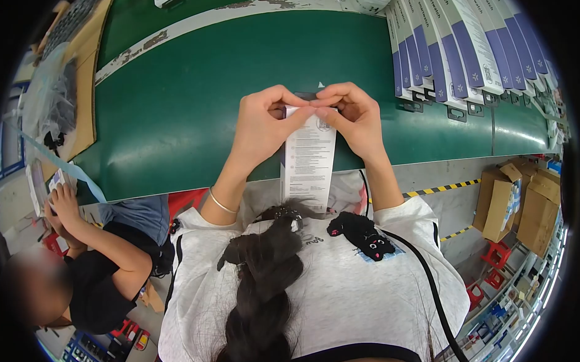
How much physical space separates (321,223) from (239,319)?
6.53 inches

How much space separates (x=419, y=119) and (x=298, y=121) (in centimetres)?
25.6

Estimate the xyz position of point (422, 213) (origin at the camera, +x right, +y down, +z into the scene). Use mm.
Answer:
(262, 61, 304)

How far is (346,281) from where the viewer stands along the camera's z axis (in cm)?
16.1

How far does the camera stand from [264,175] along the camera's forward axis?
0.308 meters

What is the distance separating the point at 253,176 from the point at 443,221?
1.681m

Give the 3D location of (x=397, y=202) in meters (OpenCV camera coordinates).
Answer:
(0.190, 0.037, 0.294)

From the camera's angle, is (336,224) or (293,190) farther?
(293,190)

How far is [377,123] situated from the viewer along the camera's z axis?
22.0 cm

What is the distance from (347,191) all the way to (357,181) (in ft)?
0.213

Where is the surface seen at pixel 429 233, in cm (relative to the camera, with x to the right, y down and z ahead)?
(23.9, 8.8, 25.0)

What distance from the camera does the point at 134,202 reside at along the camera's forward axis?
48.7cm

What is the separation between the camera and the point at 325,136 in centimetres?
25.6

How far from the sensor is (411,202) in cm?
30.8

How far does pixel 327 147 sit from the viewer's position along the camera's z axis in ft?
0.865

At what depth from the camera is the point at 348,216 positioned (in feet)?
0.819

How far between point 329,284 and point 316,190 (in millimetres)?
163

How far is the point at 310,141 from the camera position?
0.843 ft

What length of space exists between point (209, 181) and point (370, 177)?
26.7 cm
